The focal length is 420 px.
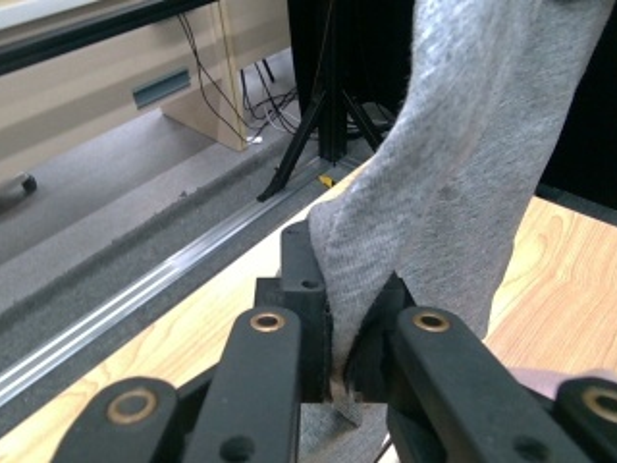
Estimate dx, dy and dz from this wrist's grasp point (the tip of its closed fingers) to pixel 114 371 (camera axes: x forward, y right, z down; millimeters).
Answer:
(264, -184, 124)

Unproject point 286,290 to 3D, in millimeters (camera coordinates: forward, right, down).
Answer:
(84, -5, 12)

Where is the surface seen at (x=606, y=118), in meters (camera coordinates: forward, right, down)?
(1.117, 0.761, -0.290)

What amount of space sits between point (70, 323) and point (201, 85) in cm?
87.8

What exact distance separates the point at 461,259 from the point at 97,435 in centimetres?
13.2

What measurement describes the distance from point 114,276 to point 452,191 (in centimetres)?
127.8

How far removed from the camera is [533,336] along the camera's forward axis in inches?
15.47

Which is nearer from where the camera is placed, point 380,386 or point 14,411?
point 380,386

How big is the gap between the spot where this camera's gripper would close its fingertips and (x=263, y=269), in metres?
0.353

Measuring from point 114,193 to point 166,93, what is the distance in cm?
44.6

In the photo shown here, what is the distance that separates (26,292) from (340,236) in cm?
140.9

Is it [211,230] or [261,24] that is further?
[261,24]

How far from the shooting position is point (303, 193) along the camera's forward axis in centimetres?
149.8

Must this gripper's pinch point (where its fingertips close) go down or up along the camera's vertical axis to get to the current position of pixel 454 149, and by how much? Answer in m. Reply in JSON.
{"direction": "up", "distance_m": 0.022}

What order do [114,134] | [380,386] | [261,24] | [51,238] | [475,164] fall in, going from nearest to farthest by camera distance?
[380,386]
[475,164]
[51,238]
[261,24]
[114,134]

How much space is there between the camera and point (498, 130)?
119 mm

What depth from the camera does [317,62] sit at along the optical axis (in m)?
1.363

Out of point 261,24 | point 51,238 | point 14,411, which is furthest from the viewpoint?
point 261,24

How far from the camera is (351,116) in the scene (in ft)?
4.886

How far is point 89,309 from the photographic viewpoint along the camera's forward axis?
114.6 cm

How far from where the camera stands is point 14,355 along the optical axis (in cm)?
104.9

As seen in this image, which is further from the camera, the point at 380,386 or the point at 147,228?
the point at 147,228

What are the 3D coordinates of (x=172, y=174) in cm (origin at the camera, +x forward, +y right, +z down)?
(159.2, -53.1, -22.2)

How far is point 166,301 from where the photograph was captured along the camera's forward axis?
3.826 feet

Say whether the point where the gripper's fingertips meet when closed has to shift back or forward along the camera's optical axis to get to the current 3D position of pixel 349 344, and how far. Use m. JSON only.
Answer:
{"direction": "back", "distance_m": 0.026}

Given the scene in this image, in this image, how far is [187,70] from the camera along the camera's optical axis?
1354mm

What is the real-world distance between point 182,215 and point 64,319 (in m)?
0.492
